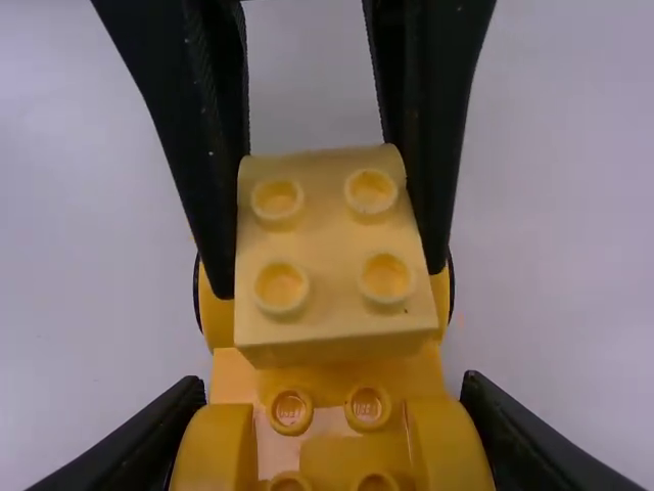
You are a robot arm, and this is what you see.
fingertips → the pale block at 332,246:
4 cm
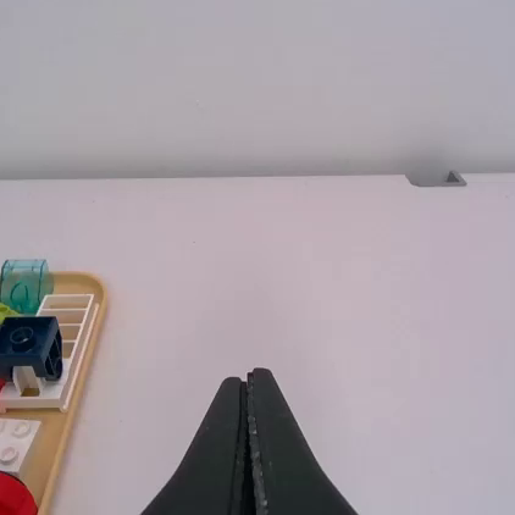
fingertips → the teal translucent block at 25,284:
32 cm
